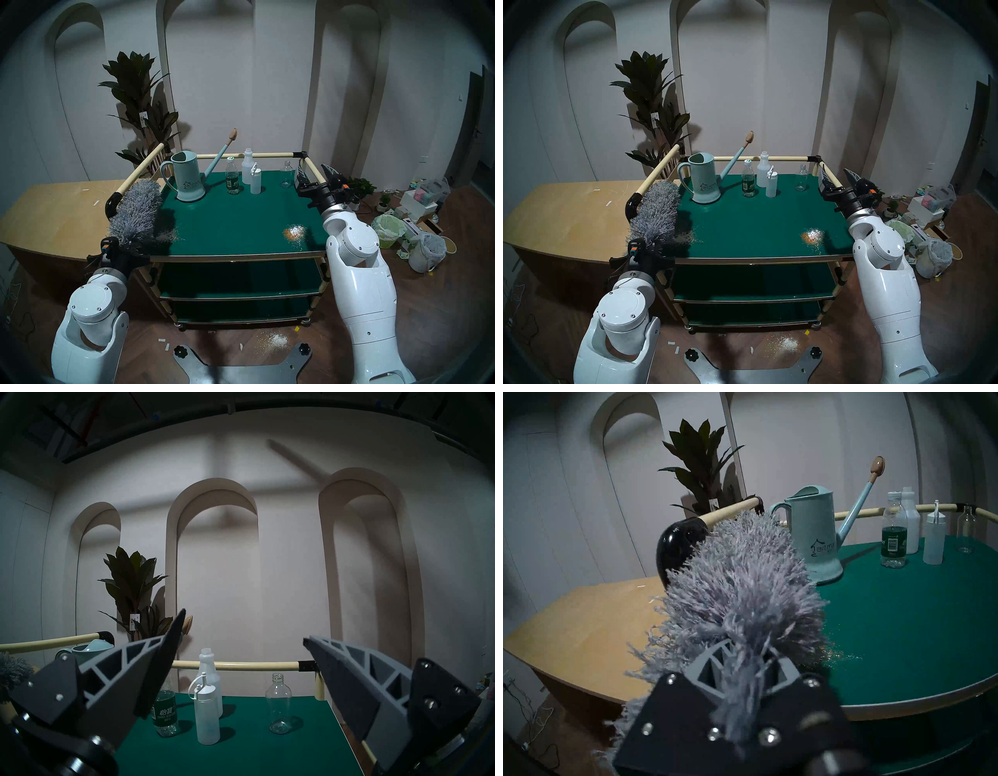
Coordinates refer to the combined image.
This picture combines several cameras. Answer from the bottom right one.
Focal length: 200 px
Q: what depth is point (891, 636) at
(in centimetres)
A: ~28.0 centimetres
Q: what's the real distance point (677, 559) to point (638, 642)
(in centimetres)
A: ~36.8 centimetres
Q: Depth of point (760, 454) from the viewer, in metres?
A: ~1.452 metres
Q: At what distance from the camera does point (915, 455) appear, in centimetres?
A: ~109.0 centimetres
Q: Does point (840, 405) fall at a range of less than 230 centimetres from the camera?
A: Yes
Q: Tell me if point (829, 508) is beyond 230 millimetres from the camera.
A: Yes
